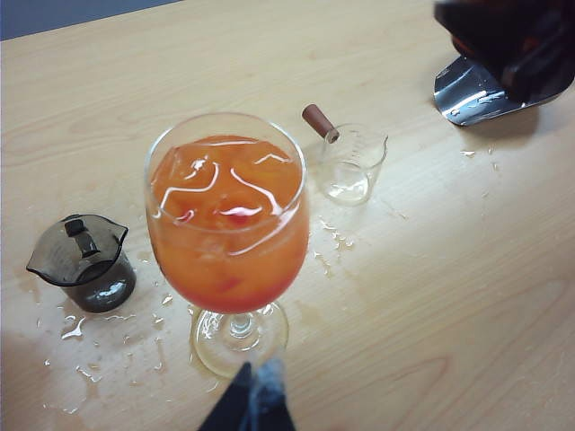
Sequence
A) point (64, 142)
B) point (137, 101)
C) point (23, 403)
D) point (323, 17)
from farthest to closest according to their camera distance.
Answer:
point (323, 17) > point (137, 101) > point (64, 142) > point (23, 403)

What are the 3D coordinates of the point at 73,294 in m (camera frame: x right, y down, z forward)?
(-0.159, 0.056, 0.294)

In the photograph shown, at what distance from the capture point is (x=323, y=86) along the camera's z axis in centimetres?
51.0

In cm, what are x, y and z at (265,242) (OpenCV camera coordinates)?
(-1.2, 1.1, 16.5)

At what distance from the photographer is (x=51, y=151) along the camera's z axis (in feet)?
1.365

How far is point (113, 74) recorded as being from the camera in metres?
0.490

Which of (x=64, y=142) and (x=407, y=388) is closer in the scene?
(x=407, y=388)

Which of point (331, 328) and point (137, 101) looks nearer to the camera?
point (331, 328)

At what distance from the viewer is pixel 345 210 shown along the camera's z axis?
405mm

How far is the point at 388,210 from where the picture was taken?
1.342 feet

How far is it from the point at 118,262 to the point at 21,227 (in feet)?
0.441

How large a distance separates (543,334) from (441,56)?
0.390 m

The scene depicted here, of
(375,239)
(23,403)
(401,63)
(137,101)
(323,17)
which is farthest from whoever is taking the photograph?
(323,17)

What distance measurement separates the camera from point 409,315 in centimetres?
34.7

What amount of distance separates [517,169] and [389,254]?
0.197m

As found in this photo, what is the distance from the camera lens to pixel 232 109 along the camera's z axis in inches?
18.61

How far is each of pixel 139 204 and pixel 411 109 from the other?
0.332 metres

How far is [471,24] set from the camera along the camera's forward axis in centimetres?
26.2

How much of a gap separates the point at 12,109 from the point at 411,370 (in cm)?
48.0

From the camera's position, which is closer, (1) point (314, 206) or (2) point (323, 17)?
(1) point (314, 206)

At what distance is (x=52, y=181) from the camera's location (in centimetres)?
39.5

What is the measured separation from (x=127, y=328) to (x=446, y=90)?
0.433 metres

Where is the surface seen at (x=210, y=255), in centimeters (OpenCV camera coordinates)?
(-3.4, 1.6, 16.3)
